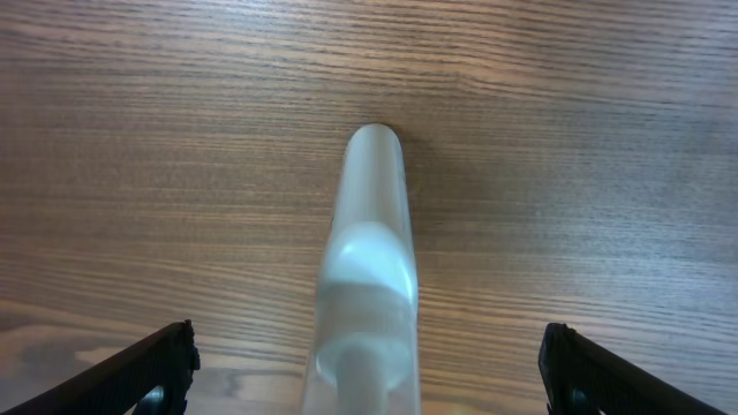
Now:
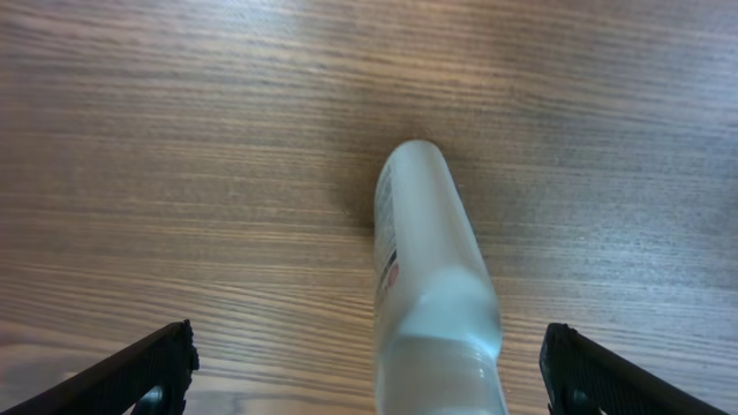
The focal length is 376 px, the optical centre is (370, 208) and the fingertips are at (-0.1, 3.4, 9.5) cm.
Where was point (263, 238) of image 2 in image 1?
[244, 219]
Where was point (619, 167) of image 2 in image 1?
[566, 145]
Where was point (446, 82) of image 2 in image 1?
[396, 70]
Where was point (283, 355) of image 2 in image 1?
[272, 332]
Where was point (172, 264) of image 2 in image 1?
[164, 246]
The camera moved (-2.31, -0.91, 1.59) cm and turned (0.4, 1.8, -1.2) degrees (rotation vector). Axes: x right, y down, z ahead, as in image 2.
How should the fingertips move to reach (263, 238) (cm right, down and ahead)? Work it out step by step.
Match in image 1: (244, 219)
Lens distortion: small
Without the rotation = (244, 219) rotated by (-0.4, -1.8, 1.2) degrees = (230, 219)
Disparity in x = 230 - 263 = -33 px
Pixels from centre = 230 - 370 = -140 px
Depth = (focal length × move right - pixels from centre × move ahead) / disparity = (376 × (-2.31) - (-140) × 1.59) / (-33) = (-868.56 - (-222.6)) / (-33) = -645.96 / (-33) = 19.6 cm
Right of the camera = (x - centre x) × depth / focal length = (263 - 370) × 19.6 / 376 = -5.6 cm
Down from the camera = (y - centre y) × depth / focal length = (238 - 208) × 19.6 / 376 = 1.6 cm
Offset = (right, down, depth) - fingertips = (-5.6, 1.6, 19.6) - (-0.1, 3.4, 9.5) = (-5.5, -1.8, 10.1) cm
Between the fingers? no
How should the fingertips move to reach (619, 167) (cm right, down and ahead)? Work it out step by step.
Match in image 1: (566, 145)
Lens distortion: small
Without the rotation = (566, 145) rotated by (-0.4, -1.8, 1.2) degrees = (552, 153)
Disparity in x = 552 - 619 = -67 px
Pixels from centre = 552 - 370 = 182 px
Depth = (focal length × move right - pixels from centre × move ahead) / disparity = (376 × (-2.31) - 182 × 1.59) / (-67) = (-868.56 - 289.38) / (-67) = -1157.94 / (-67) = 17.3 cm
Right of the camera = (x - centre x) × depth / focal length = (619 - 370) × 17.3 / 376 = 11.5 cm
Down from the camera = (y - centre y) × depth / focal length = (167 - 208) × 17.3 / 376 = -1.9 cm
Offset = (right, down, depth) - fingertips = (11.5, -1.9, 17.3) - (-0.1, 3.4, 9.5) = (11.6, -5.3, 7.8) cm
Between the fingers? no
